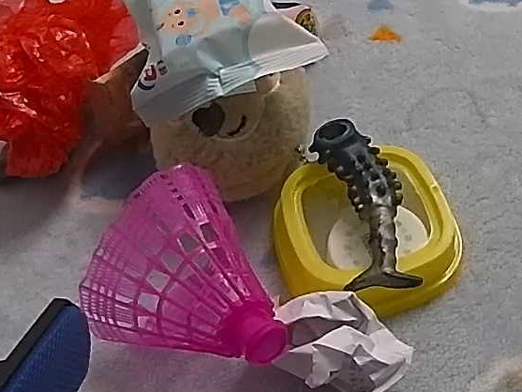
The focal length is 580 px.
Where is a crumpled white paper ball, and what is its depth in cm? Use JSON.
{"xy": [341, 354], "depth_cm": 16.3}
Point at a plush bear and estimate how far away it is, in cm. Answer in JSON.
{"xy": [240, 130], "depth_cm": 22.2}
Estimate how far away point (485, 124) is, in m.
0.265
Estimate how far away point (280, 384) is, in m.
0.191
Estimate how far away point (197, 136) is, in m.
0.220
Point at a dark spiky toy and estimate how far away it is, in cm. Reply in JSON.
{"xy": [366, 191], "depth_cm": 20.8}
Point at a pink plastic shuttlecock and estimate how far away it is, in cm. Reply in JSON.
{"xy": [173, 270], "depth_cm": 17.3}
